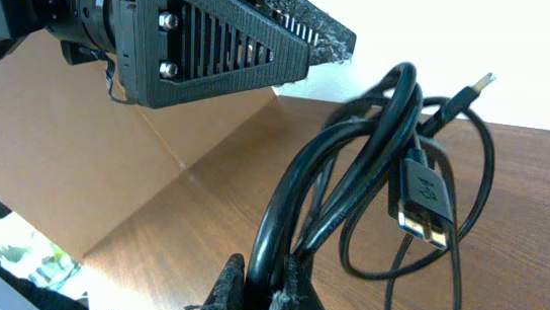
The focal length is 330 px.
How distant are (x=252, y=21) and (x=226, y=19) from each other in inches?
0.41

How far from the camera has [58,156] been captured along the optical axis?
0.855 metres

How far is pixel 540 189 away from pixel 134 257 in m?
0.831

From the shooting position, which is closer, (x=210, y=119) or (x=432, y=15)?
(x=432, y=15)

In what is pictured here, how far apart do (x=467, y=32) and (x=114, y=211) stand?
0.970m

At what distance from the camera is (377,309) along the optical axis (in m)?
0.439

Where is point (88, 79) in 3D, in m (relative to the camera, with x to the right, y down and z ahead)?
(-0.495, -0.200, 0.853)

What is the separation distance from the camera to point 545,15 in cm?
44.7

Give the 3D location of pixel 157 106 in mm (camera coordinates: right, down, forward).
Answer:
(-55, -22, 151)

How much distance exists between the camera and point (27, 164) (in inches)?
32.30

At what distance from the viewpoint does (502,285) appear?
0.394 meters

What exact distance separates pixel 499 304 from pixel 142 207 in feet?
2.971

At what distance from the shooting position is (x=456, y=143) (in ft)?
1.990

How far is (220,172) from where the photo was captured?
3.067 feet

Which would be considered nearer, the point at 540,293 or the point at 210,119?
the point at 540,293

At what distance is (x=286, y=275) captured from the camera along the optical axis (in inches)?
3.06

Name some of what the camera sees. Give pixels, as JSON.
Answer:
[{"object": "flat plug", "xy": [420, 204]}]

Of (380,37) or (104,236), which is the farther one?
(104,236)
